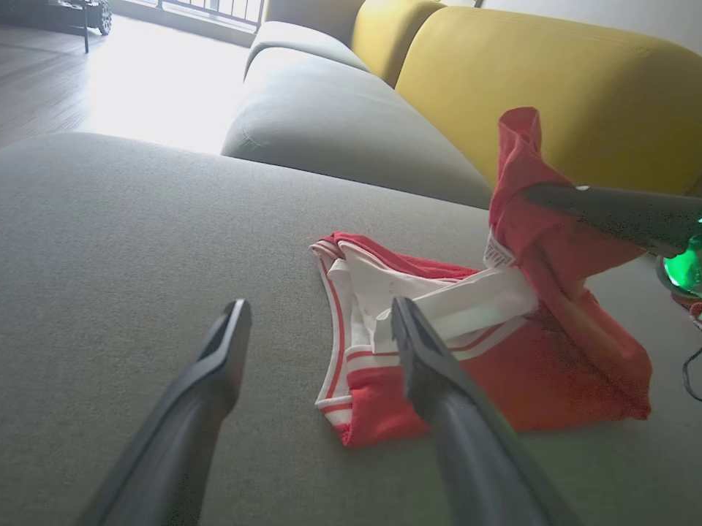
Q: How far does pixel x=175, y=55 lie from the point of view of this shot, in meters?
A: about 2.354 metres
Q: How far does pixel x=573, y=84 lie from the point of view of this shot, in meters?
A: about 0.707 metres
Q: How far does pixel x=13, y=164 lie from the point of view of this shot, in meters?
A: about 0.310 metres
Q: How far does pixel x=586, y=247 lie from the point of view of this shot, in meters?
A: about 0.234 metres
Q: How far does pixel x=518, y=52 lie from the point of view of this shot, in meters?
A: about 0.878 metres
Q: How far does pixel x=480, y=202 lie from the point of view of this shot, in meters?
A: about 0.762 metres
Q: How much distance separates the camera from pixel x=362, y=197, in meters?
A: about 0.449 metres
Q: Judging from the image, how far is pixel x=480, y=202 from pixel x=518, y=52, in meters?
A: about 0.410 metres
